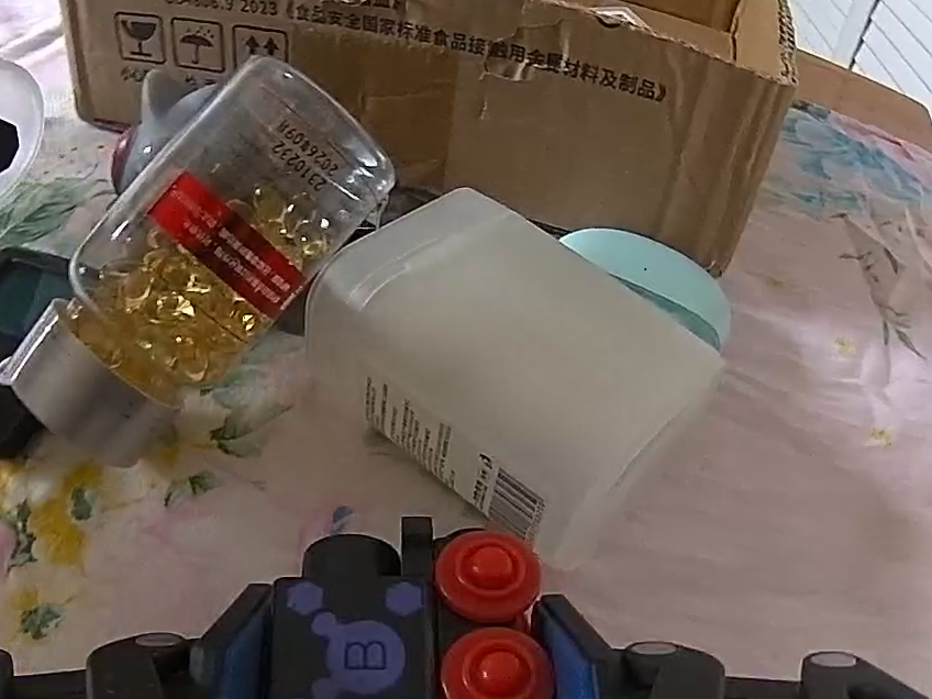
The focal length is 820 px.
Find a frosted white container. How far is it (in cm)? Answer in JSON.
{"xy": [514, 347], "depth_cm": 17.3}
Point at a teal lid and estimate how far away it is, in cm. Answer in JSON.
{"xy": [657, 270], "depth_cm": 22.8}
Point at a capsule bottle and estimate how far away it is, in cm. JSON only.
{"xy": [207, 259], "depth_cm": 16.2}
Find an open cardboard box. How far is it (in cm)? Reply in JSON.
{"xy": [437, 106], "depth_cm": 24.1}
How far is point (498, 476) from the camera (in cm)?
17.2
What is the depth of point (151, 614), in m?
0.17
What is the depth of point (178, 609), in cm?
16.9
